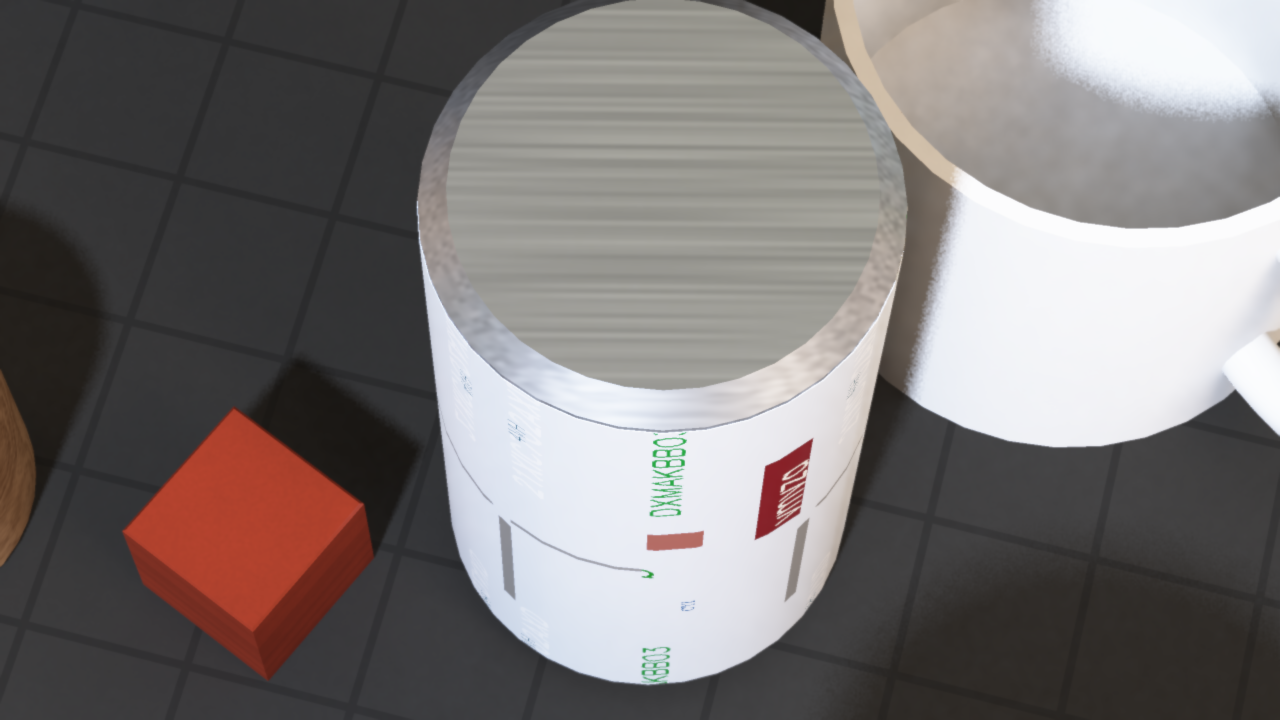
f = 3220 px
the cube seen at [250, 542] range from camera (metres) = 0.510
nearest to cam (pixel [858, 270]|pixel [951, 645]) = pixel [858, 270]
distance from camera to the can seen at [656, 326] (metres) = 0.423
